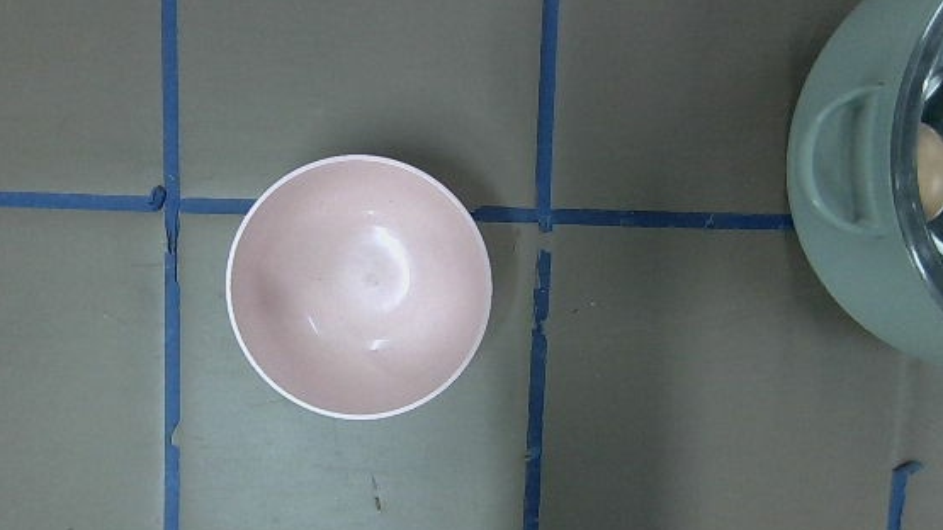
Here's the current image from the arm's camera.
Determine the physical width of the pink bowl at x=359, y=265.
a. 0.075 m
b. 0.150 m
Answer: b
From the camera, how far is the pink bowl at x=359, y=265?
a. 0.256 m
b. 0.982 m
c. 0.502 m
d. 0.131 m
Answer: c
